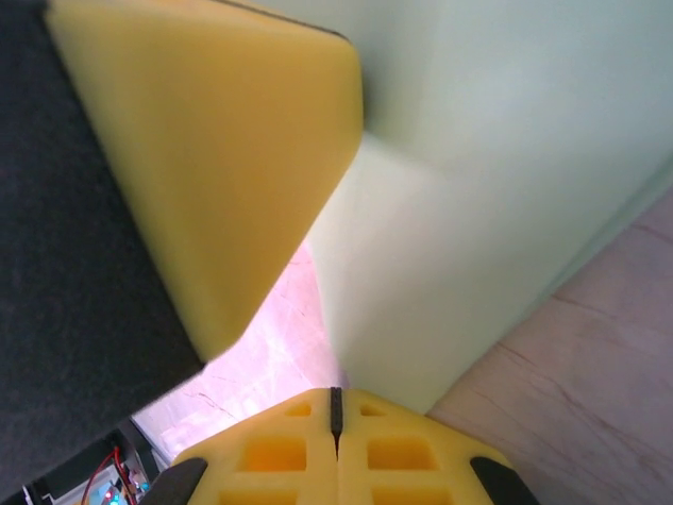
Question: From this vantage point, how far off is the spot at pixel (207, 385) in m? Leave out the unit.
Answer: 0.163

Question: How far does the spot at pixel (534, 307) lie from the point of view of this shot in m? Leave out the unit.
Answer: 0.055

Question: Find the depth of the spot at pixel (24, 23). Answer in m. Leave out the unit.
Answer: 0.024

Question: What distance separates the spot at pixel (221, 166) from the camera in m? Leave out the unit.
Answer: 0.036

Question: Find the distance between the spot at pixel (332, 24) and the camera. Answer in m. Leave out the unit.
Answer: 0.061

